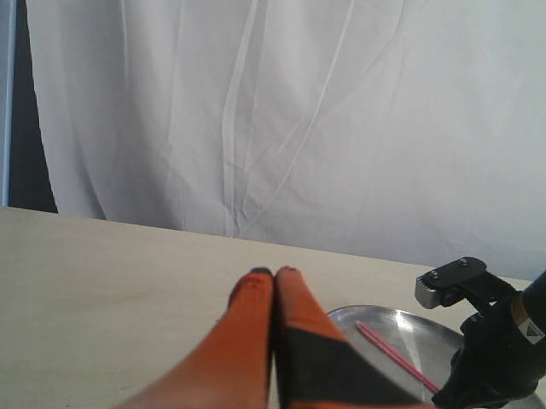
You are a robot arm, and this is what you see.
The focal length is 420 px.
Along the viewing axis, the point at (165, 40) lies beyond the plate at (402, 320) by 209 millimetres.
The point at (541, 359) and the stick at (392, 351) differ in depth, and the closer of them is the point at (541, 359).
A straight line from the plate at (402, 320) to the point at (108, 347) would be 321 millimetres long.
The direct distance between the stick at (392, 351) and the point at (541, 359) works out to 186 millimetres.
